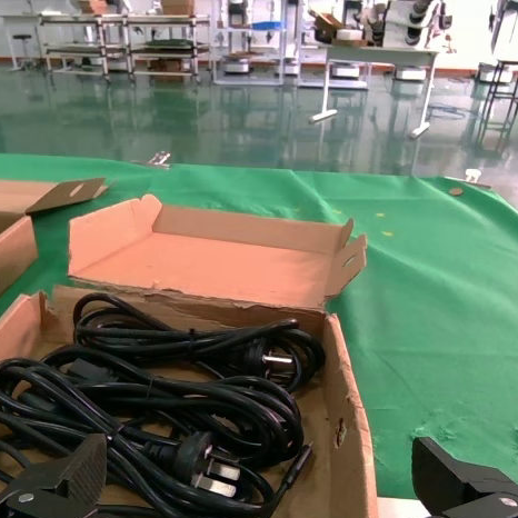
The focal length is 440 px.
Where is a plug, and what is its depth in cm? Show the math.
Location: (190, 461)
Edges: (148, 443), (239, 471)
Size in pixels = √((239 − 148)² + (471 − 443)²) = 95 px
Physical size ≈ 5.5 cm
Depth = focal length × physical size ÷ size in pixels = 440 × 5.5 ÷ 95 = 25.5 cm
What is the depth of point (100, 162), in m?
0.76
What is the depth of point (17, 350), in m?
0.33
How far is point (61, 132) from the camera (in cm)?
336.2
